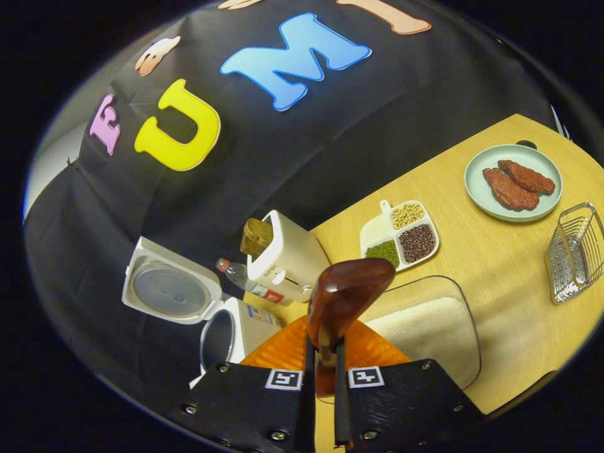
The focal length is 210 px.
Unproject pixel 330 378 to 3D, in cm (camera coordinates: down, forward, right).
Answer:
(8.0, 6.8, 1.1)

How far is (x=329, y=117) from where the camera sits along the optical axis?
1.514 ft

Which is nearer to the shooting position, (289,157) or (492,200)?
(492,200)

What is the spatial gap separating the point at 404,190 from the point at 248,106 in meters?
0.482

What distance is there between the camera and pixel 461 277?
22.2cm

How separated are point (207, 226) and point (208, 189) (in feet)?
0.580

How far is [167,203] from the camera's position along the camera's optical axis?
654 mm

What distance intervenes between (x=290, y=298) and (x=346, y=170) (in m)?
0.426

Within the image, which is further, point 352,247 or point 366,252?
point 352,247

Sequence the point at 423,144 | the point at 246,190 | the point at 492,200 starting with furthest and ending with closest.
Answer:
the point at 246,190 > the point at 423,144 > the point at 492,200

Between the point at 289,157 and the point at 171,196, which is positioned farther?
the point at 171,196

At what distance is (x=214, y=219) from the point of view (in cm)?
69.8

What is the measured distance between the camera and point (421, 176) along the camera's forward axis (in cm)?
40.9

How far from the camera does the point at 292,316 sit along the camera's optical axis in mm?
450

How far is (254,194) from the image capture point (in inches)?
24.84

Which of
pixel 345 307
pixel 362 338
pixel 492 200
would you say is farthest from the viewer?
pixel 492 200

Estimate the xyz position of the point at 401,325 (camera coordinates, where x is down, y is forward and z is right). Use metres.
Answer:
(0.166, 0.237, 0.143)

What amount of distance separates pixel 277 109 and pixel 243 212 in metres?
0.395

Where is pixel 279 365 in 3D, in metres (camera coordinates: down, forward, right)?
(0.074, 0.073, -0.013)

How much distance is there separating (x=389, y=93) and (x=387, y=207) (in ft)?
1.160

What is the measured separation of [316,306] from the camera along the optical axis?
76 millimetres

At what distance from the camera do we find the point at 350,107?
434 millimetres

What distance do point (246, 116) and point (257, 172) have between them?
0.658 ft
